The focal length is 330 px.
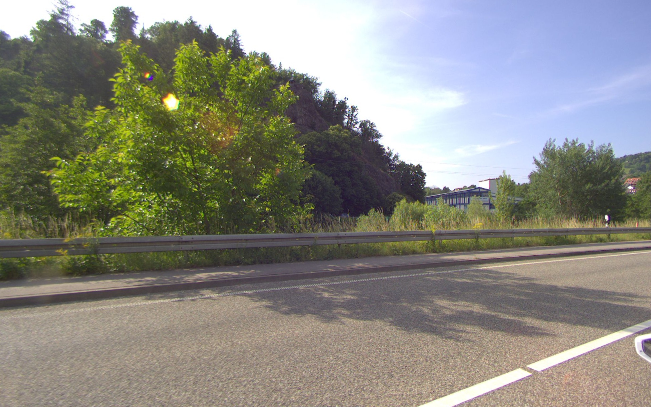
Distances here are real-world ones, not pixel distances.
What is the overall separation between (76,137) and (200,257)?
1702 centimetres

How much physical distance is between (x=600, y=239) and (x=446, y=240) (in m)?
9.24

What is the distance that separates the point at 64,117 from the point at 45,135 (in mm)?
1636

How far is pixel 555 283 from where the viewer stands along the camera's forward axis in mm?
6497

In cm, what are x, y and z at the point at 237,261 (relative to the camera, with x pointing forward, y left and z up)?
(759, 206, -122)

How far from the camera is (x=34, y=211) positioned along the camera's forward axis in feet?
61.1

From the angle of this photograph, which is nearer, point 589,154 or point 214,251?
point 214,251

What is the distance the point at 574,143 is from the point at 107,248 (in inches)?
2198

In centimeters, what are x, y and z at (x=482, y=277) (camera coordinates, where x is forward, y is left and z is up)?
(682, -316, -141)

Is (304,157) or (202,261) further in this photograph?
(304,157)

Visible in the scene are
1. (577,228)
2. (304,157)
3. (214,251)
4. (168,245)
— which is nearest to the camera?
(168,245)

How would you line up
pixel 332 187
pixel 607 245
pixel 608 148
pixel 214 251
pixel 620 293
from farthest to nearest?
pixel 332 187
pixel 608 148
pixel 607 245
pixel 214 251
pixel 620 293

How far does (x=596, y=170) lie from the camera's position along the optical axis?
4447cm

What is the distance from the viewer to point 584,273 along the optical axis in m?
7.63

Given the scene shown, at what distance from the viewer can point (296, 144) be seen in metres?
11.4

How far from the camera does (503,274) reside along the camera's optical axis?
7259 millimetres

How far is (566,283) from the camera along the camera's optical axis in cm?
650

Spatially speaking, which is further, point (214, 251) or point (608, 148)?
point (608, 148)

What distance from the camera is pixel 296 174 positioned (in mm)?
9432

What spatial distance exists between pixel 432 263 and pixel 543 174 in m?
50.7

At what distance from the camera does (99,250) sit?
654 centimetres

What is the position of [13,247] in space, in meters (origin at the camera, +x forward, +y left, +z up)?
(5.79, 5.46, -0.68)

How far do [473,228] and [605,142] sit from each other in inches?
1893
